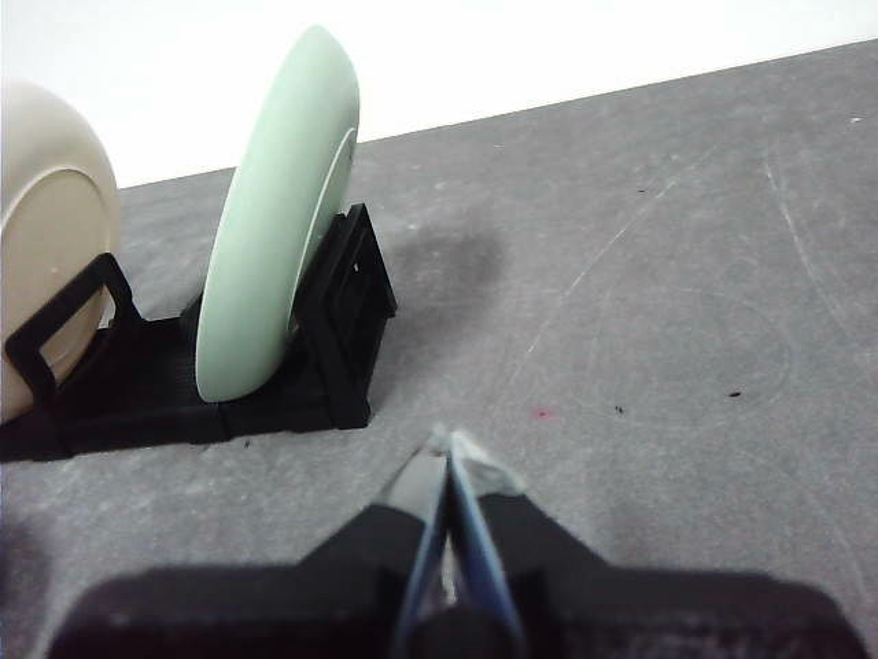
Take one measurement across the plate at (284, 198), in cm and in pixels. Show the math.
Physical size ~ 17.7 cm
Opposite edges: (208, 401), (341, 48)
Size in pixels = sqrt((341 - 208)**2 + (401 - 48)**2) = 377 px
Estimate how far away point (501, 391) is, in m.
0.33
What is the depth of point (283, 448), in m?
0.33
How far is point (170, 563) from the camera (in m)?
0.28
